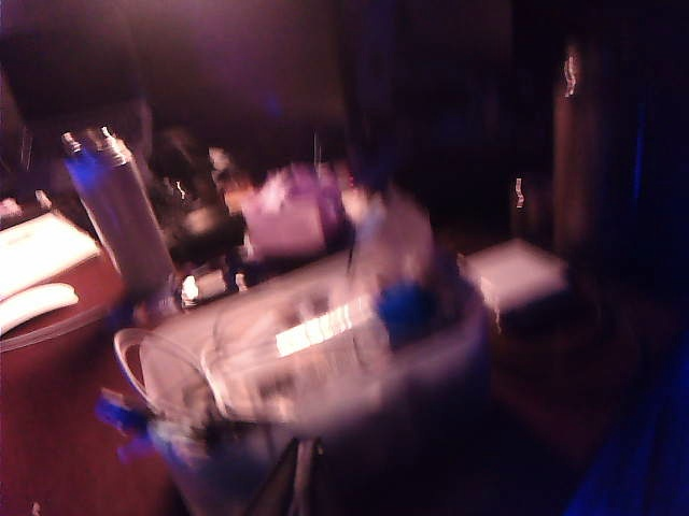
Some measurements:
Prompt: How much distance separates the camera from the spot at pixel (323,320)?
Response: 13.7 in.

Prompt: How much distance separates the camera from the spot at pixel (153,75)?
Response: 43.3 in.

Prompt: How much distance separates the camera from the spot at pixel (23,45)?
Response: 44.8 in.

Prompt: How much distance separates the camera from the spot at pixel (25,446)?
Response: 16.3 in.

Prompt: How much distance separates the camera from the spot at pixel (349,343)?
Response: 12.8 in.

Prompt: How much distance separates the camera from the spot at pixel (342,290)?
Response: 14.9 in.

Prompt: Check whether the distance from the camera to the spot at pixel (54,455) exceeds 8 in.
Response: Yes.

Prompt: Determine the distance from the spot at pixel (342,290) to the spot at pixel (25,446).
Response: 11.9 in.

